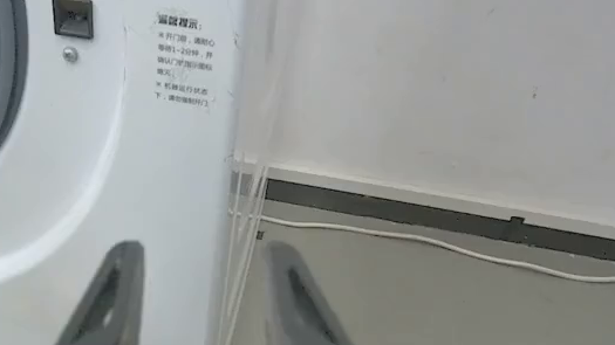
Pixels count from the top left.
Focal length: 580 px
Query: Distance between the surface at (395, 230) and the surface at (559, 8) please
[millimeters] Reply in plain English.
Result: approx 374 mm
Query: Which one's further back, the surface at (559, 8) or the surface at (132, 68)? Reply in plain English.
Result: The surface at (559, 8) is farther.
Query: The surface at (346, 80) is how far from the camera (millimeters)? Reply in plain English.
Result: About 867 mm.
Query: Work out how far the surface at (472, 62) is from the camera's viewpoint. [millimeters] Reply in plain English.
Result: Roughly 845 mm.
